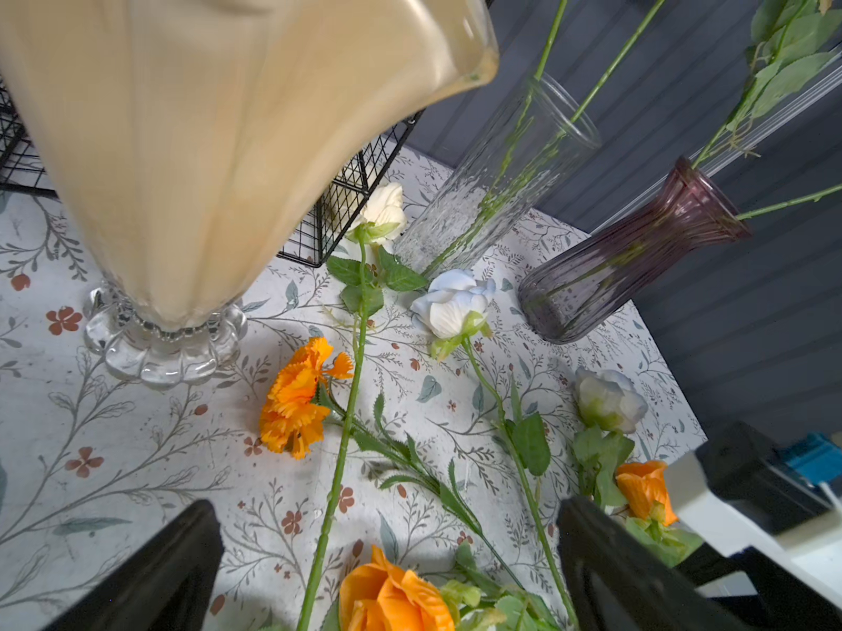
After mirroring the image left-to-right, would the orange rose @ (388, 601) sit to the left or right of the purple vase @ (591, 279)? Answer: Right
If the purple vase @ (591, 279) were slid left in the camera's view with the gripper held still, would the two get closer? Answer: Yes
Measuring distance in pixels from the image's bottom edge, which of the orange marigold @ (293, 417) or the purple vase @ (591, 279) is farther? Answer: The purple vase
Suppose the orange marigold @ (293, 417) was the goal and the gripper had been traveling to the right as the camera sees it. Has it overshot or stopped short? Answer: Overshot
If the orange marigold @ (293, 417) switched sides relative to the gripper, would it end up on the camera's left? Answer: No
